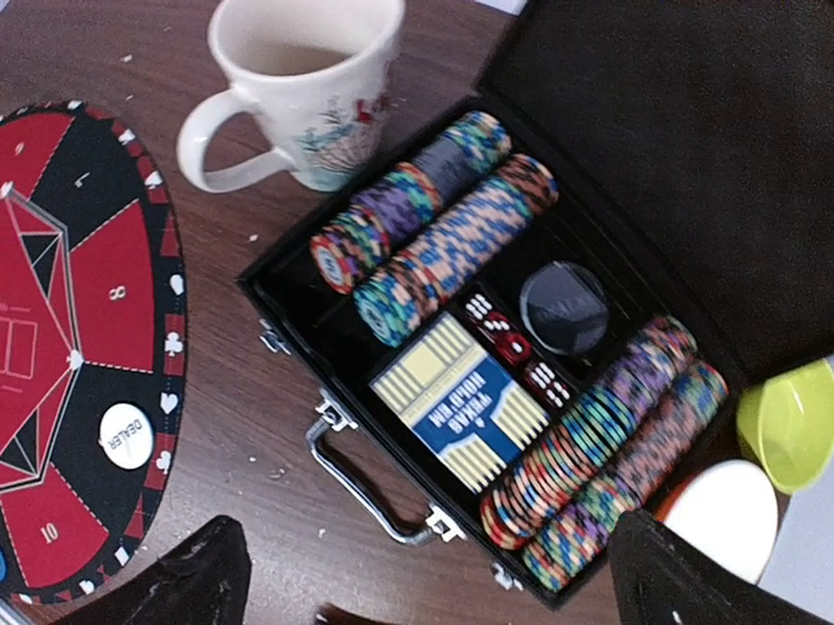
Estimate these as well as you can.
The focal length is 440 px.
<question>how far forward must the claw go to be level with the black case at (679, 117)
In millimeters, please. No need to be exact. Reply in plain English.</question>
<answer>About 169 millimetres along the axis.</answer>
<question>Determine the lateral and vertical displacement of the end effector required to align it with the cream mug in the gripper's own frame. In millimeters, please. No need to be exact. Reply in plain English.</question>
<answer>73 millimetres left and 130 millimetres up, roughly.</answer>
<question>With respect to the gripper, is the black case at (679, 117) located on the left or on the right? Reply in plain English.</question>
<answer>The black case at (679, 117)? right.</answer>
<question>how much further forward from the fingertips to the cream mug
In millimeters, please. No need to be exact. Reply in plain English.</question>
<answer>209 millimetres along the approach axis.</answer>
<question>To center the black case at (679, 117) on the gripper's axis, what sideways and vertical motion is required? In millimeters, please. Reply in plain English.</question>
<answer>It's 143 millimetres right and 105 millimetres up.</answer>
